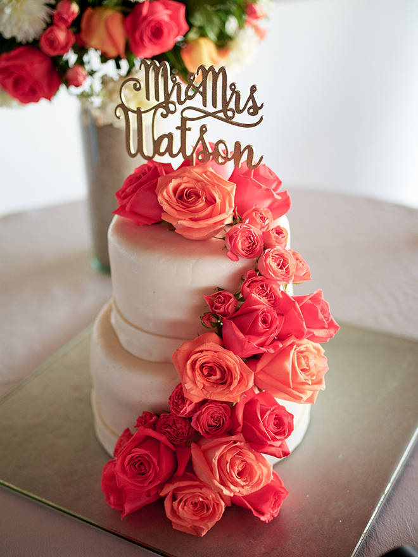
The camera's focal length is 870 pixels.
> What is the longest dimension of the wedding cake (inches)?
15.3 in.
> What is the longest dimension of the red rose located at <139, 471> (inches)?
2.9 in.
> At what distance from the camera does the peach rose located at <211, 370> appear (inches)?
27.3 in.
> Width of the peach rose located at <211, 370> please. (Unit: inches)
2.5 in.
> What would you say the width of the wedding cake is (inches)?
7.7 in.
